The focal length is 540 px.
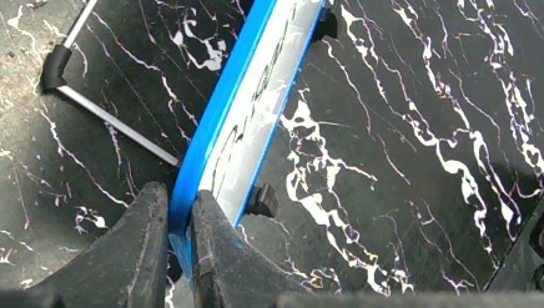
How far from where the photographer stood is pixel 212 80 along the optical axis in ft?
1.201

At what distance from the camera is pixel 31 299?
32 mm

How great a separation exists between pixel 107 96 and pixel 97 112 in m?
0.013

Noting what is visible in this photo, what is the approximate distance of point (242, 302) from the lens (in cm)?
7.3

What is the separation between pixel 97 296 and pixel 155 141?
268mm

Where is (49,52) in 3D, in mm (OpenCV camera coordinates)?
(-130, -59, 298)

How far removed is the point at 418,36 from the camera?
19.66 inches

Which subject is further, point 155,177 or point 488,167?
point 488,167

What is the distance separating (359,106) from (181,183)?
0.331 meters

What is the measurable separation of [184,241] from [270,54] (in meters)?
0.070

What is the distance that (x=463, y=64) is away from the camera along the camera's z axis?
0.535 m

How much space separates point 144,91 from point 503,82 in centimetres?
39.0

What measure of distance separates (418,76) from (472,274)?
182 millimetres

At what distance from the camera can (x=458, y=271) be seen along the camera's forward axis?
0.501 m

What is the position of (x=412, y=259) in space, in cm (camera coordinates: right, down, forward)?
(11.2, 8.6, 46.7)

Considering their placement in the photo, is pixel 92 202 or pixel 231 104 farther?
pixel 92 202

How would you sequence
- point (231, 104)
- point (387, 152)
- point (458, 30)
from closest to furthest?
point (231, 104) < point (387, 152) < point (458, 30)

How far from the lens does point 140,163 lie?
1.076ft

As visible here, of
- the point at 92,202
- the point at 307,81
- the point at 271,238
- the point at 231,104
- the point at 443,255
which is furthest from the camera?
the point at 443,255

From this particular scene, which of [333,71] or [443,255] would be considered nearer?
[333,71]

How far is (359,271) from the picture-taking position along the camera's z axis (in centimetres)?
43.1

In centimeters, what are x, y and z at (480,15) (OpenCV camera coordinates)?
(20.2, -13.7, 56.0)

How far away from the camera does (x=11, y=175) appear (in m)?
0.280
